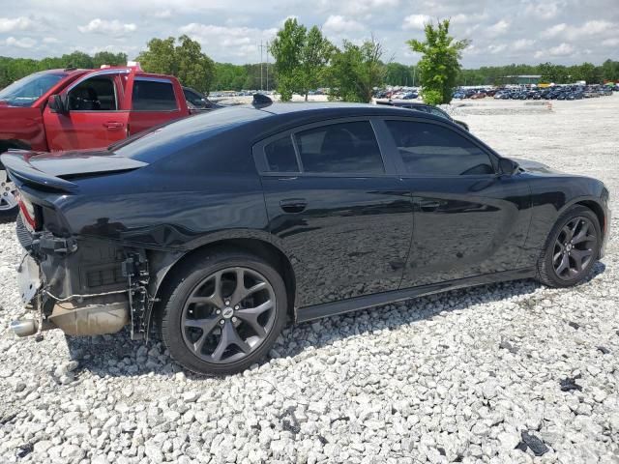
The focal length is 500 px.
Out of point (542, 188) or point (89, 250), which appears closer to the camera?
point (89, 250)

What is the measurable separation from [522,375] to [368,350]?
99cm

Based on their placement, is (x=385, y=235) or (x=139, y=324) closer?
(x=139, y=324)

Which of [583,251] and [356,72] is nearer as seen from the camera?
[583,251]

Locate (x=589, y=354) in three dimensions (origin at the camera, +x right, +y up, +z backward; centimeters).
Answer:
(193, -84, -346)

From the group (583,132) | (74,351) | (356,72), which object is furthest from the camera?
(356,72)

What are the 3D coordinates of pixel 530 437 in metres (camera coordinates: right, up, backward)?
(1.17, -1.08, -2.64)

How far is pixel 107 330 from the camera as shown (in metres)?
2.80

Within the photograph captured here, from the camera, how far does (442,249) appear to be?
3.71 meters

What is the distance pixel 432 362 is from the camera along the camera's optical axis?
3.31 m

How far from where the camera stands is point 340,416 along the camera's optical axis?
2.79 meters

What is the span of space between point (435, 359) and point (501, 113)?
37713 millimetres

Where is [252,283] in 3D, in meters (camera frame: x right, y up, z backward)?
(-0.35, -0.32, -3.10)

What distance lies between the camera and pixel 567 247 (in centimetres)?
445

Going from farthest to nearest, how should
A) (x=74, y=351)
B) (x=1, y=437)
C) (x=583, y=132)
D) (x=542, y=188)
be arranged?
(x=583, y=132) > (x=542, y=188) > (x=74, y=351) > (x=1, y=437)

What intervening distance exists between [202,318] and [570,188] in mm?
3253

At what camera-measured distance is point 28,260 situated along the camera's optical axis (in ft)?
10.2

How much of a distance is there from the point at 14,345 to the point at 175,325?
4.54 feet

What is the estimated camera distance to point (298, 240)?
10.2 feet

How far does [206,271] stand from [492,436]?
5.86ft

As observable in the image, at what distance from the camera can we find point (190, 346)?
295 centimetres

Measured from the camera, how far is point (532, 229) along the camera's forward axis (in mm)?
4125

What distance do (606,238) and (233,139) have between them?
3.62m
